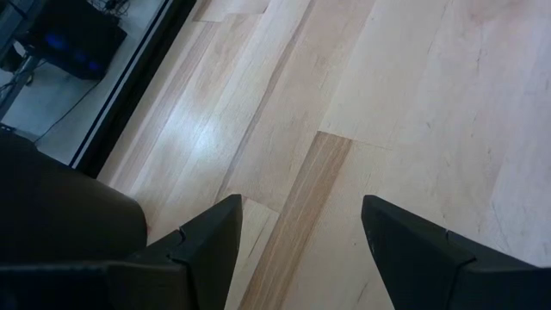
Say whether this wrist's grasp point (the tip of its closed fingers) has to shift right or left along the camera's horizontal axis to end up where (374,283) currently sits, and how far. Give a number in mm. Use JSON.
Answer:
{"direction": "right", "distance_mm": 34}

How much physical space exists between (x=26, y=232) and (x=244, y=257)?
10.6 centimetres

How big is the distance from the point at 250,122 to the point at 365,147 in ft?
0.26

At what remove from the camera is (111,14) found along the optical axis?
2484 millimetres

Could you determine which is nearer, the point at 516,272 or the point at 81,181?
the point at 516,272

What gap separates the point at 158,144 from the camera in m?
0.23

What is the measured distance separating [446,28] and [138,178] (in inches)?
9.23

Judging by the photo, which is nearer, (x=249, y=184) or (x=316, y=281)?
(x=316, y=281)

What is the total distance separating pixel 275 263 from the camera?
0.486ft

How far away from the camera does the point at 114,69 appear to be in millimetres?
2159

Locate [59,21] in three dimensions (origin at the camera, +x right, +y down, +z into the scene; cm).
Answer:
(-151.5, -94.9, 191.6)

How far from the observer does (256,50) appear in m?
0.21

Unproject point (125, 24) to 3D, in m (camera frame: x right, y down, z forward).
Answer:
(-1.309, -1.142, 2.368)

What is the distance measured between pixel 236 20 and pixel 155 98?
0.10 metres

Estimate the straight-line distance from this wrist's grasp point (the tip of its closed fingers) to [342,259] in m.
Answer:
0.04

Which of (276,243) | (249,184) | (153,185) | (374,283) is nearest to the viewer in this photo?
(374,283)

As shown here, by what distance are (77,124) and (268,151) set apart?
249.4 centimetres

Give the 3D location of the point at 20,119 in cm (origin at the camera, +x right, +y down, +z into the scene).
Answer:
(-243.1, -36.3, 260.2)

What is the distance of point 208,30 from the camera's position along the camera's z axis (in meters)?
0.25

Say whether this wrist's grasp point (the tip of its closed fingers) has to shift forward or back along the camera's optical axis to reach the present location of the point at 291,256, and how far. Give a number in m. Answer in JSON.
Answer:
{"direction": "forward", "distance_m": 0.036}

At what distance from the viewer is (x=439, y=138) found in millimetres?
133

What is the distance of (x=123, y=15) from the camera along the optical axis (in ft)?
8.02

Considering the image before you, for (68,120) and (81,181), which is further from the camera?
(68,120)

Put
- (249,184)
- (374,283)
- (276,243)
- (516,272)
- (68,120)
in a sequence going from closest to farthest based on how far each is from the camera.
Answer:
(516,272) → (374,283) → (276,243) → (249,184) → (68,120)

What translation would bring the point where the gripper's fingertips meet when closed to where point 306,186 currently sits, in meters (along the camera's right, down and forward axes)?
(0.006, -0.003, 0.046)

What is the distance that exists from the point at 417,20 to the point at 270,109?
0.10 meters

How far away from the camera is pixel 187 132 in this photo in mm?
217
